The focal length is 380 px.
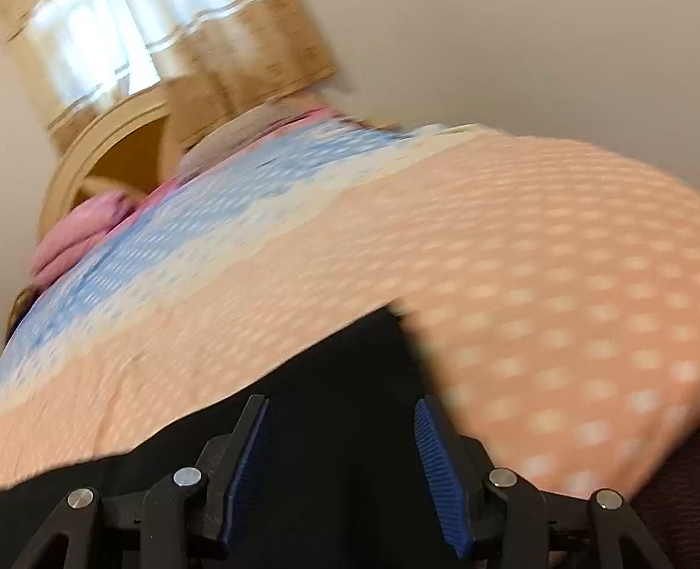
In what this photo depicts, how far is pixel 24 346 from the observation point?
0.820 meters

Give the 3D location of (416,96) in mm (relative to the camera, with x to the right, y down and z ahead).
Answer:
(364, -1022, 1839)

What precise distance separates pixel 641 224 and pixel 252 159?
113.1 cm

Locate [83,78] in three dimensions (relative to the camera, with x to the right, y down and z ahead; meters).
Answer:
(-1.338, -1.080, 1.342)

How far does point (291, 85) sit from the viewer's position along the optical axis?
164.3cm

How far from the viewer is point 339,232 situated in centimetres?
36.7

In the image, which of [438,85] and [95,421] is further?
[438,85]

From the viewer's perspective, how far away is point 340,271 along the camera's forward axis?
29.7 centimetres

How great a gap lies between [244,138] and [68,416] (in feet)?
4.417

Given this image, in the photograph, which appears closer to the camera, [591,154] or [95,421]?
[591,154]

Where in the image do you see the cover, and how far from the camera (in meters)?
(550, 282), 0.179 meters

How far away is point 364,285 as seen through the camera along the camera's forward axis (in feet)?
0.852

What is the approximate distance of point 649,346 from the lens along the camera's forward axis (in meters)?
0.125

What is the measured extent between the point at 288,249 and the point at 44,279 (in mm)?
1655

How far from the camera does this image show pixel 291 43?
1.549m

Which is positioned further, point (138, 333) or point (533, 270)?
point (138, 333)

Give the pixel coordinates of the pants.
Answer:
[338,374]

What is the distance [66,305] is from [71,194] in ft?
3.673

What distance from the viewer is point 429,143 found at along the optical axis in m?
0.492
